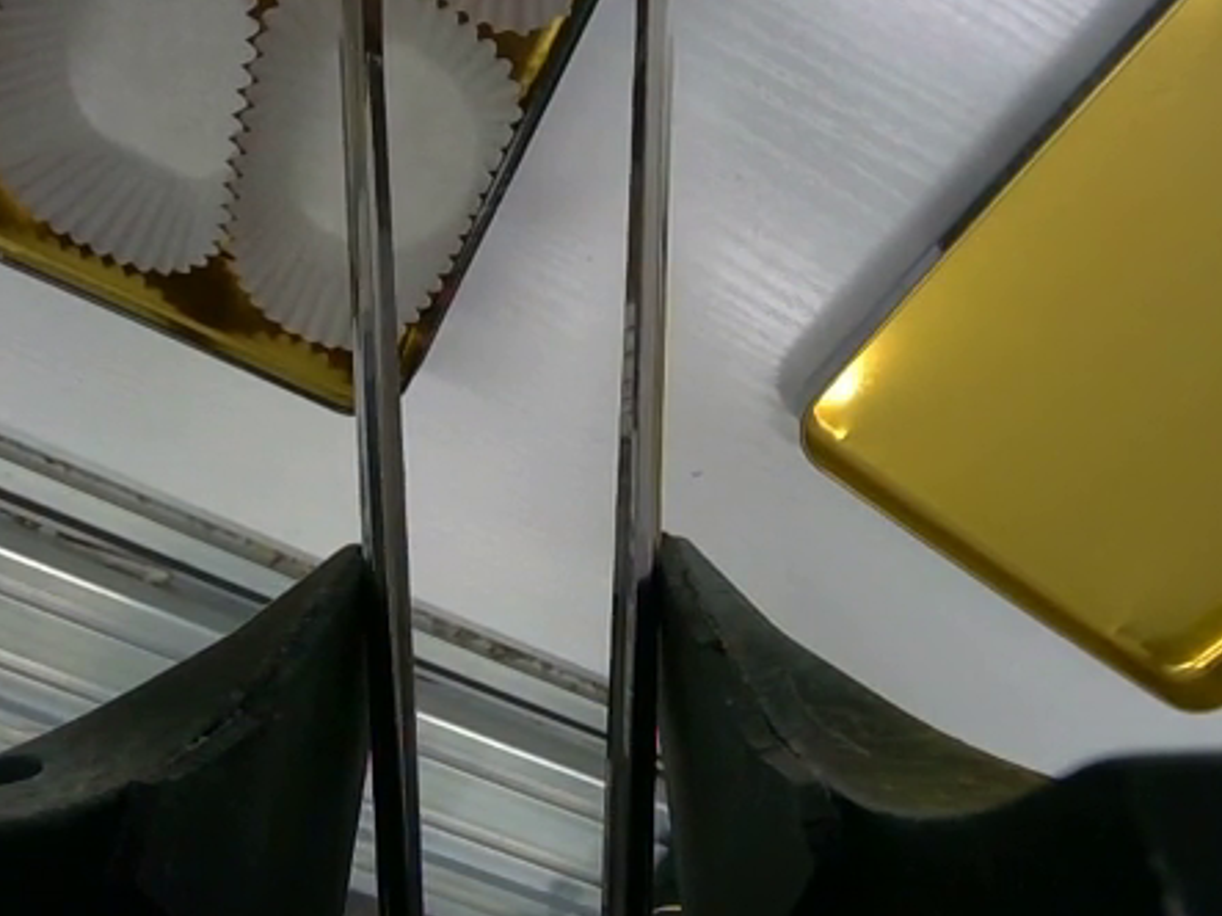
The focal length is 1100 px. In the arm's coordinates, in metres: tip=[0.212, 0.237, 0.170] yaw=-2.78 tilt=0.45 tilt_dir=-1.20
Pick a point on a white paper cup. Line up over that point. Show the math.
White paper cup: at (117, 59)
Spot straight below the gripper: (538, 264)
Gap right in the picture ≈ -0.089 m
Gap up in the picture ≈ 0.057 m
Picture right, in the arm's axes = (cos(yaw), sin(yaw)) = (cos(-2.78), sin(-2.78)) = (-0.935, -0.354)
Picture up, in the arm's axes = (-sin(yaw), cos(yaw)) = (0.354, -0.935)
Move = gap right × picture right + gap up × picture up = -0.089 × (-0.935, -0.354) + 0.057 × (0.354, -0.935) = (0.103, -0.022) m
New position = tip + move = (0.212, 0.237) + (0.103, -0.022) = (0.315, 0.215) m
Distance to move = √(0.103² + (-0.022)²) = 0.105 m
Lined up before the move (within 0.02 m)? 0.105 ≥ 0.02, so no
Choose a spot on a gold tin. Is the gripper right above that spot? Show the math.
Gold tin: at (1140, 401)
Spot straight below the gripper: (538, 264)
Gap right in the picture ≈ 0.163 m
Gap up in the picture ≈ -0.039 m
Picture right, in the arm's axes = (cos(yaw), sin(yaw)) = (cos(-2.78), sin(-2.78)) = (-0.935, -0.354)
Picture up, in the arm's axes = (-sin(yaw), cos(yaw)) = (0.354, -0.935)
Move = gap right × picture right + gap up × picture up = 0.163 × (-0.935, -0.354) + (-0.039) × (0.354, -0.935) = (-0.166, -0.021) m
New position = tip + move = (0.212, 0.237) + (-0.166, -0.021) = (0.046, 0.216) m
Distance to move = √((-0.166)² + (-0.021)²) = 0.167 m
Lined up (within 0.02 m)? 0.167 ≥ 0.02, so no
